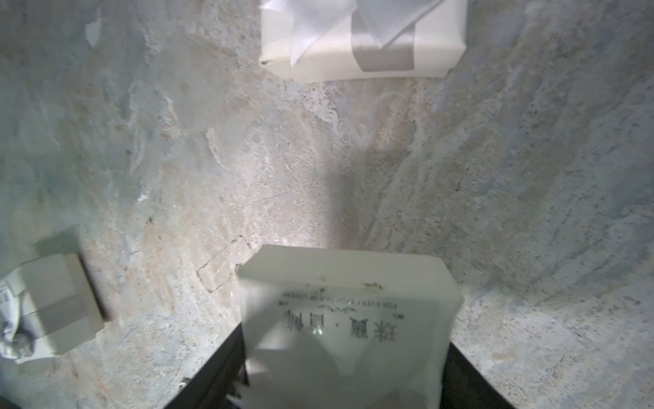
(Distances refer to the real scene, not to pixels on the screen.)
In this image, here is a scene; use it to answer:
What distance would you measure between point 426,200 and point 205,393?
109 mm

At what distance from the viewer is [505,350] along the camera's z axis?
11.6cm

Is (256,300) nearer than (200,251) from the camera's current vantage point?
Yes

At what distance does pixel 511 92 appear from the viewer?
0.324 ft

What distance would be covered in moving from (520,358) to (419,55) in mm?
141

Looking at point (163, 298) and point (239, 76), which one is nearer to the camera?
point (239, 76)

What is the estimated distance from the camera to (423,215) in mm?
117

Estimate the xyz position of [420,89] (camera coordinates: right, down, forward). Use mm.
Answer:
(41, -50, 109)

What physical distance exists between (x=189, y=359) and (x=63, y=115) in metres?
0.21

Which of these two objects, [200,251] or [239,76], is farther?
[200,251]

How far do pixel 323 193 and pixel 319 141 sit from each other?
0.088ft

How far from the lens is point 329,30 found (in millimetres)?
80

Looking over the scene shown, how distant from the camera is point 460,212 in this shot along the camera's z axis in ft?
0.37

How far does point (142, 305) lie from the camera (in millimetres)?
194

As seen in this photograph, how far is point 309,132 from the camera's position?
0.419 feet

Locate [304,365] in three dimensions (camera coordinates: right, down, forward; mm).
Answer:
(-9, 49, 73)

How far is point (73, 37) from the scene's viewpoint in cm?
16.8
